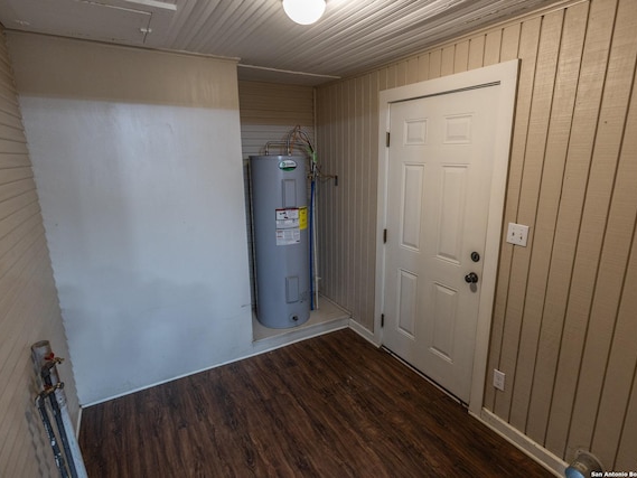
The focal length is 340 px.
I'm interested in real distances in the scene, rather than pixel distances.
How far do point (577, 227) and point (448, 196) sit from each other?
2.47 feet

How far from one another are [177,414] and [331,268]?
191 centimetres

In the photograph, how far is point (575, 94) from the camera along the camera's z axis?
146cm

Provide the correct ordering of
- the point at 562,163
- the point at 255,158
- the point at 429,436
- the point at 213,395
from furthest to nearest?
1. the point at 255,158
2. the point at 213,395
3. the point at 429,436
4. the point at 562,163

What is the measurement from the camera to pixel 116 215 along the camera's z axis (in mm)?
2221

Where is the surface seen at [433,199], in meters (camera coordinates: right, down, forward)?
(0.78, -0.26, 2.25)

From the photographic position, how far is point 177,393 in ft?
8.00

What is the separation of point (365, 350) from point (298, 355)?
576 millimetres

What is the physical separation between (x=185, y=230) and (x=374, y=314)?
1.68 m

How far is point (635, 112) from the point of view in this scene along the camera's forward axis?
129 centimetres

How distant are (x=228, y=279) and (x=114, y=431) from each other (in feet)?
3.83

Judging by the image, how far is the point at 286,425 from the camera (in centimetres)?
211

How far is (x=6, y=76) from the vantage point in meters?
1.75

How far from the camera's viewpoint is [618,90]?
52.1 inches

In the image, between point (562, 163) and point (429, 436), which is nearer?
point (562, 163)

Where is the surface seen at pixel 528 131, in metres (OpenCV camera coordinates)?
(1.05, -0.54, 1.65)

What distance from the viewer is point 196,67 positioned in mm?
2296

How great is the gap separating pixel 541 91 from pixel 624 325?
3.67ft

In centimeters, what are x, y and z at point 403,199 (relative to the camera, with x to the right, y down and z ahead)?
(64, -29, 249)

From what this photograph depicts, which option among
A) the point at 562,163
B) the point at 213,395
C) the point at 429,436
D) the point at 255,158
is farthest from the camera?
the point at 255,158

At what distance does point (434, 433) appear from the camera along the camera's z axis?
2.01 metres

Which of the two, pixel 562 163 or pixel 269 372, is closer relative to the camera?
pixel 562 163
